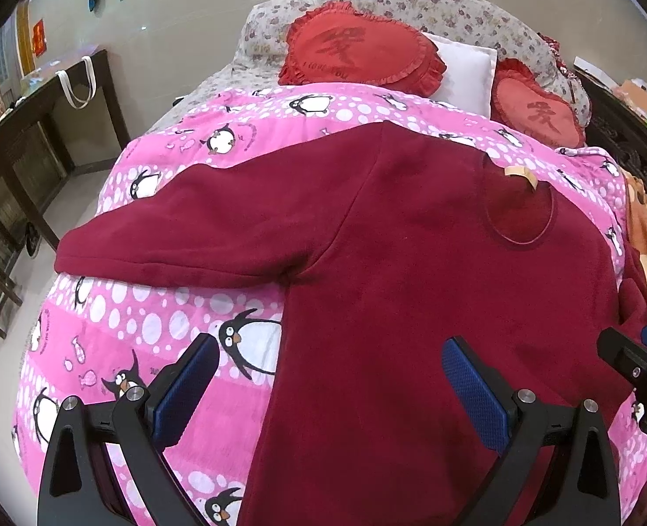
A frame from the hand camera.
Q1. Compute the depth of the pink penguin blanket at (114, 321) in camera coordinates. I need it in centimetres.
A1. about 17.0 cm

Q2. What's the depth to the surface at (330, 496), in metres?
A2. about 0.120 m

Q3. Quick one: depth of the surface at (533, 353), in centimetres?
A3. about 16.9 cm

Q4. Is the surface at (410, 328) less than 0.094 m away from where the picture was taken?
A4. nope

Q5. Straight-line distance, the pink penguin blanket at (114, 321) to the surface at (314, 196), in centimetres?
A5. about 19.9 cm

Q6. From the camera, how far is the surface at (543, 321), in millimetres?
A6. about 180 mm

